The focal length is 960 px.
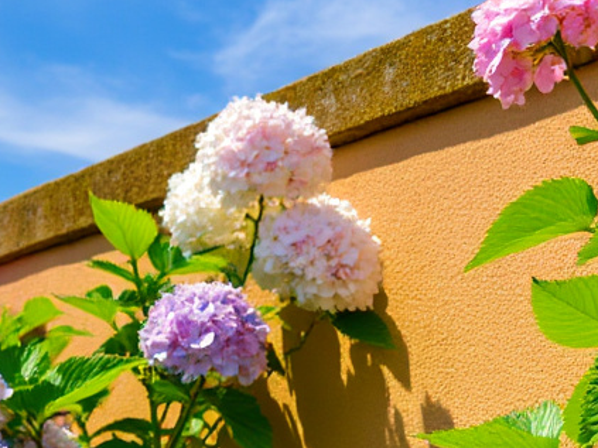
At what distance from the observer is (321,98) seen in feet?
9.23

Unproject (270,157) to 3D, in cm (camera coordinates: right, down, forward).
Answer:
(-8, -17, 240)

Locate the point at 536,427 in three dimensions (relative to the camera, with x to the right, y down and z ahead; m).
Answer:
(0.39, 0.34, 1.78)

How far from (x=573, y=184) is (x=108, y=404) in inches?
88.3

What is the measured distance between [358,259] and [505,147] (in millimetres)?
425

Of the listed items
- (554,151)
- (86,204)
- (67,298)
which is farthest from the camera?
(86,204)

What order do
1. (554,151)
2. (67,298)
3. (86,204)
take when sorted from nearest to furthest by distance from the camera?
(554,151) < (67,298) < (86,204)

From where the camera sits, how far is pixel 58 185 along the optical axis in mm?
3813

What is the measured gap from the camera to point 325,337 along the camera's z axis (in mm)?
2721

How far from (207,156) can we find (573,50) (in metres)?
0.91

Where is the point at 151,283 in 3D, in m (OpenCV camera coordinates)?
(-0.40, 0.16, 2.60)

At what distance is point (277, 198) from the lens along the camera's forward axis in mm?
2510

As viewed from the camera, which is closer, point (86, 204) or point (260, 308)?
point (260, 308)

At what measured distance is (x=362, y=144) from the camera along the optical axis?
2743 millimetres

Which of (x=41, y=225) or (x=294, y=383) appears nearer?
(x=294, y=383)

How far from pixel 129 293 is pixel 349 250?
0.63 meters

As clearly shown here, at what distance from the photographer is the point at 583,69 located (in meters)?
2.15

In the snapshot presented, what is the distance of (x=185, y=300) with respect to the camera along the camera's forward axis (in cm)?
225

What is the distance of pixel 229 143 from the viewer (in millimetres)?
2408

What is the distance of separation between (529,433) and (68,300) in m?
1.40

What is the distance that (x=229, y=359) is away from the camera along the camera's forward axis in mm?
2245

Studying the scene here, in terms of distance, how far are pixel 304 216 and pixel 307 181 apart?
0.11m

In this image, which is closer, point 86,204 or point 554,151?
point 554,151
